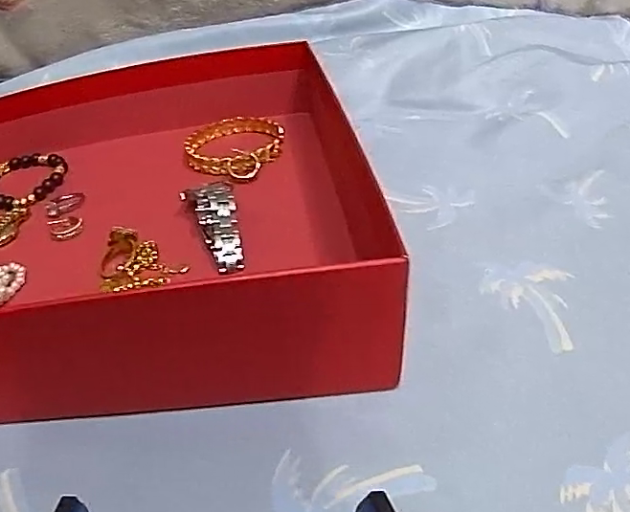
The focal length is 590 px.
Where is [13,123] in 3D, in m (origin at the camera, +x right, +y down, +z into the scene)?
(-0.192, -0.094, 0.348)

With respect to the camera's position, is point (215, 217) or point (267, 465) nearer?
point (267, 465)

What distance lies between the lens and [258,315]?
0.161 m

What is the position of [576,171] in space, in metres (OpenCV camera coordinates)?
(0.139, -0.049, 0.293)

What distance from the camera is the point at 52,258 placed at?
26.0cm

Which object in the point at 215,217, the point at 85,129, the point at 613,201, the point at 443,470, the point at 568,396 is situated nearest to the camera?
the point at 443,470

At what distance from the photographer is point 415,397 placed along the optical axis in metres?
0.182

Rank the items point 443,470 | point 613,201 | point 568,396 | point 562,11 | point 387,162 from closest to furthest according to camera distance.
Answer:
1. point 443,470
2. point 568,396
3. point 613,201
4. point 387,162
5. point 562,11

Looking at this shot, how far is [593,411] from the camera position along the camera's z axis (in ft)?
0.566

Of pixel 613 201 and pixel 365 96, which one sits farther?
pixel 365 96

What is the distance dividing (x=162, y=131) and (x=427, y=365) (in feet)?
0.811

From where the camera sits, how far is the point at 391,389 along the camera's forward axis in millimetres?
184

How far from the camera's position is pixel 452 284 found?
22.9cm

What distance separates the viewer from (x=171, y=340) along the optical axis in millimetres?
162

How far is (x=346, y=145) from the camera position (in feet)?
0.794

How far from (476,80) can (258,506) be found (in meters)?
0.307

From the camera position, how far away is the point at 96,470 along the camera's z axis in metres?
0.161

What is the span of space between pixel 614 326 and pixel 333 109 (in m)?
0.152

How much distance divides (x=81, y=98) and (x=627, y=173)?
32.3 cm

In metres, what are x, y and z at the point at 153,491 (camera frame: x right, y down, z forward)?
(-0.045, 0.067, 0.154)

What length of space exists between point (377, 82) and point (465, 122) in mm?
66

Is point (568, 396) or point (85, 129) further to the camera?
point (85, 129)

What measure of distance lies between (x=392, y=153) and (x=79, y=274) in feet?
0.575
